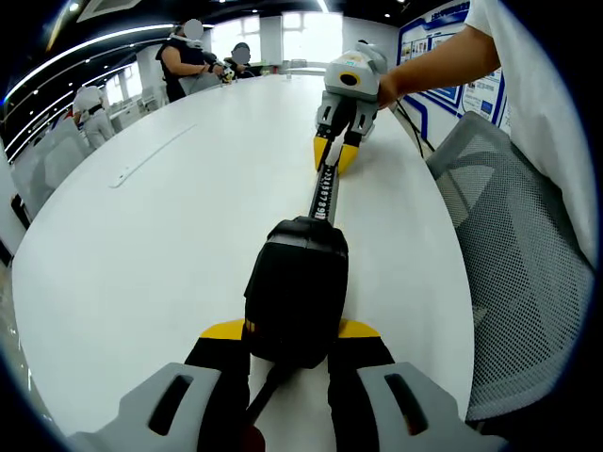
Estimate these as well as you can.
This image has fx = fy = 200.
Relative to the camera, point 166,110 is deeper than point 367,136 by 46.2 centimeters.
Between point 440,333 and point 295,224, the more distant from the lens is point 440,333.
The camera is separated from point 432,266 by 17.6 centimeters.
